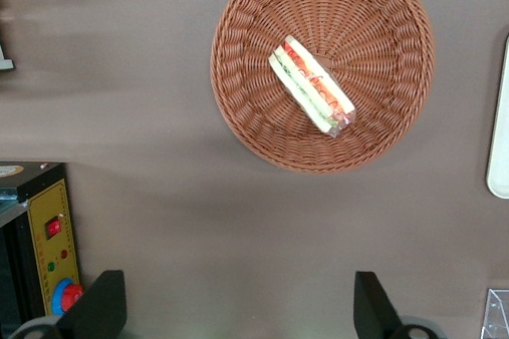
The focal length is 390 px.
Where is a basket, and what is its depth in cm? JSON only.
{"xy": [341, 1], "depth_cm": 53.0}
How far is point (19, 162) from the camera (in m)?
0.611
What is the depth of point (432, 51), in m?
0.500
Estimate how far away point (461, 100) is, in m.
0.573
